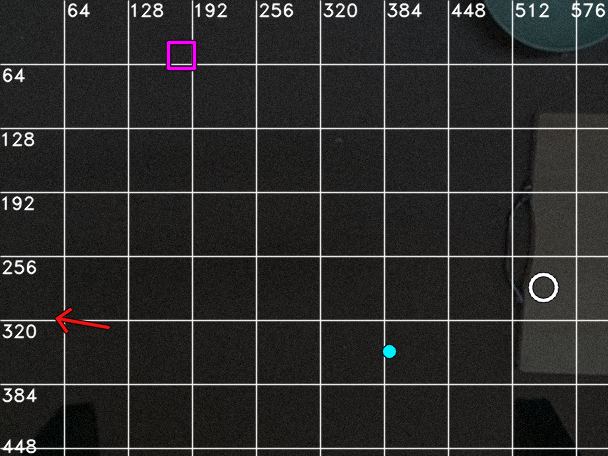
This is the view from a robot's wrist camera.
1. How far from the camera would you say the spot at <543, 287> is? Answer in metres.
0.625
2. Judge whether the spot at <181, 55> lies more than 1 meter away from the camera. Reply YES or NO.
NO
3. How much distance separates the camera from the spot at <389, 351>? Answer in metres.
0.661
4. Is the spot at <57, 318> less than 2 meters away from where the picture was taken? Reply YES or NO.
YES
